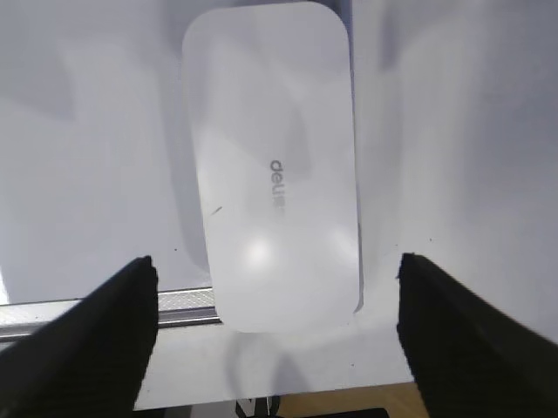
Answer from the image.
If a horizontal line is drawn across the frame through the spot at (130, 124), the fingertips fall below it.
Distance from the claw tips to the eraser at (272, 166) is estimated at 5.9 cm.
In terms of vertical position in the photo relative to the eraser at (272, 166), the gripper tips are further down.
